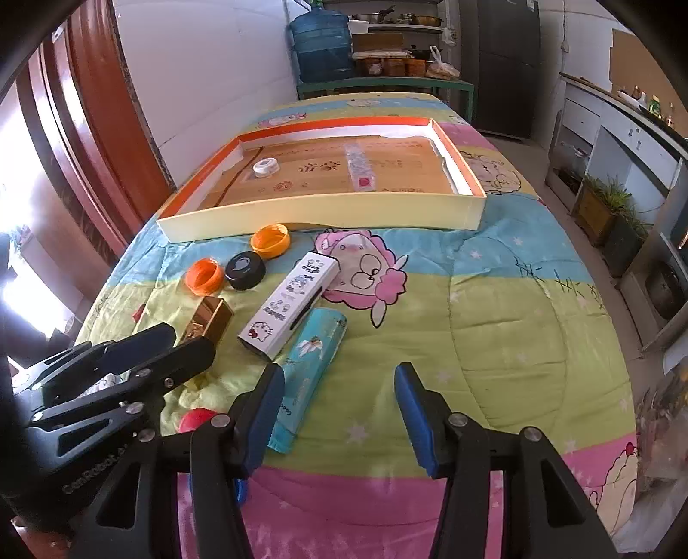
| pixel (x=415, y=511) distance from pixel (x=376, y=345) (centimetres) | 9.2 |
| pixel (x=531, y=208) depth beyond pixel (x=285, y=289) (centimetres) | 4.3 |
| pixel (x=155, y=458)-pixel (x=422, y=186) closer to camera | pixel (x=155, y=458) |
